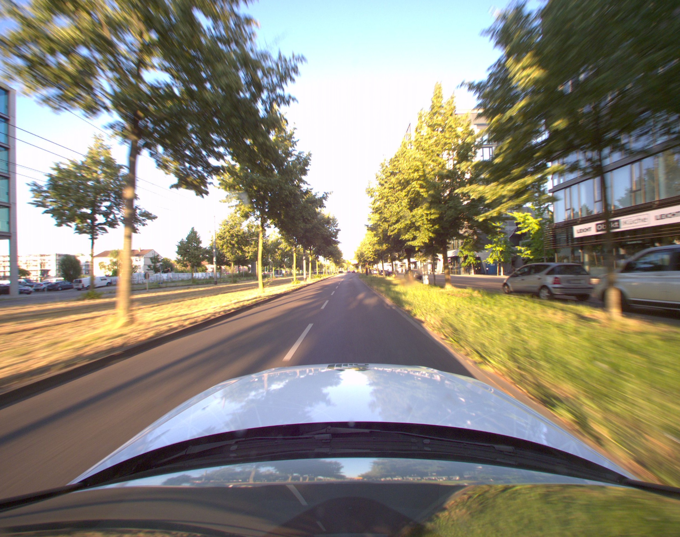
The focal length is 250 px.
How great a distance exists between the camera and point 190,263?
46.7 m

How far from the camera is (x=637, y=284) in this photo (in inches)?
279

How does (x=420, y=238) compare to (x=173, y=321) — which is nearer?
(x=173, y=321)

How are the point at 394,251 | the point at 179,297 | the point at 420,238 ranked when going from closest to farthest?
the point at 420,238 → the point at 179,297 → the point at 394,251

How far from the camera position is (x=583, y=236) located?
67.6ft

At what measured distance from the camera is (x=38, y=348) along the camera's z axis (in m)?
4.88

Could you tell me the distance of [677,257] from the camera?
6283 mm

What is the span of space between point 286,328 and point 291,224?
35.6ft

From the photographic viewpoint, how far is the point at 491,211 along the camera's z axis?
724 cm

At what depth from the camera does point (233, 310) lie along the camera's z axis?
9.10 m

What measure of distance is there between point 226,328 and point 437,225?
1176 cm

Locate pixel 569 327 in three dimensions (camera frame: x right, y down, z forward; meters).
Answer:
(5.06, 1.35, 5.73)

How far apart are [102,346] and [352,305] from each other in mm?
7855

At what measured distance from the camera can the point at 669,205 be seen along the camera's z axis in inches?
577

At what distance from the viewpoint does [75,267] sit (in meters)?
50.0

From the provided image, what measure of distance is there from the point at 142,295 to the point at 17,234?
28.6m

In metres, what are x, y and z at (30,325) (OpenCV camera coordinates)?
(-9.29, 1.69, 7.52)

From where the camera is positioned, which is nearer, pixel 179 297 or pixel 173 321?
pixel 173 321

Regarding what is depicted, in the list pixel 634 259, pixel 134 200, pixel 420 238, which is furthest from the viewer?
pixel 420 238

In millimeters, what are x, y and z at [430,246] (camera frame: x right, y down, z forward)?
(6555, -1572, 19399)

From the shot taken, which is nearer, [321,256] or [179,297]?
[179,297]

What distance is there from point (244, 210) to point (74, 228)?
10.7 metres

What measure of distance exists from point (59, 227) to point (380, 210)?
18804mm
